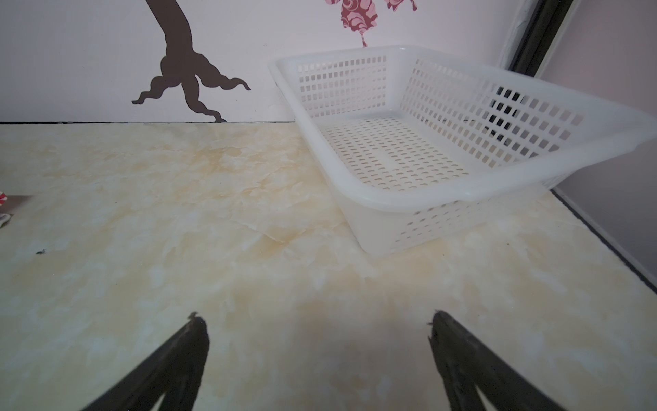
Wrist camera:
Looking through the camera, the spot at pixel (432, 164) is about thirty-three centimetres away.
The scene depth at the spot at pixel (107, 168) is thirty-six centimetres.
In this image, the depth of the spot at pixel (156, 36) is roughly forty-three centimetres.
Between the spot at pixel (128, 39) and the spot at pixel (561, 73), the lens is nearest to the spot at pixel (561, 73).
The z-distance from the camera to the spot at pixel (88, 332) is eighteen centimetres.
